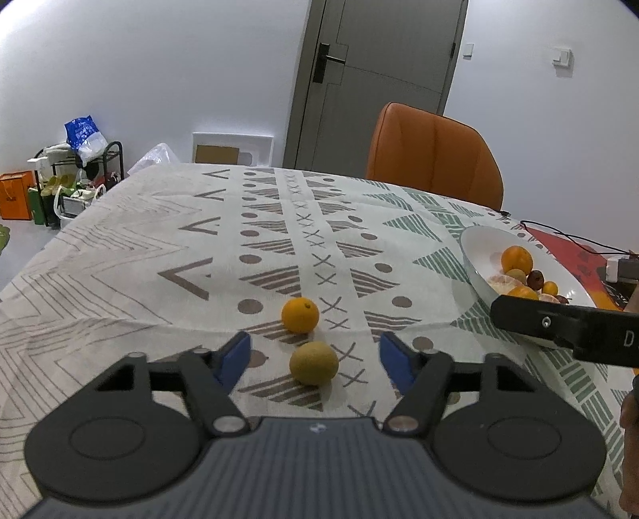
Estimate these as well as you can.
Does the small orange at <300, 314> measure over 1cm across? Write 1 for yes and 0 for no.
1
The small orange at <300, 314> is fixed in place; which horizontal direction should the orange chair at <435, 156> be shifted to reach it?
left
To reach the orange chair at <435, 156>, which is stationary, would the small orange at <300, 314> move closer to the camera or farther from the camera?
farther
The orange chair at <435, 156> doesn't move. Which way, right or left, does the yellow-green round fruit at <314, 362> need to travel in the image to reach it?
right
